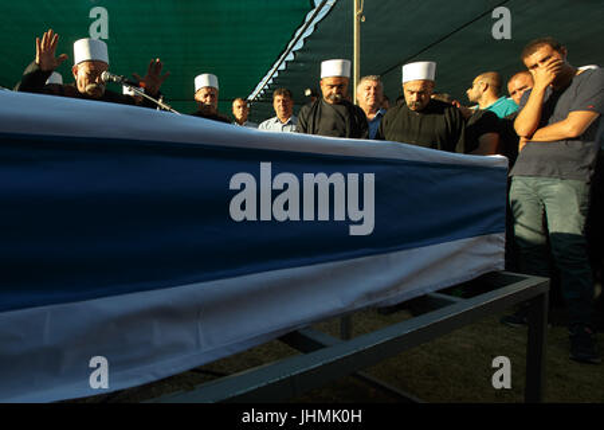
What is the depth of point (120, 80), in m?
1.468
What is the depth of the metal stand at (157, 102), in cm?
141.3
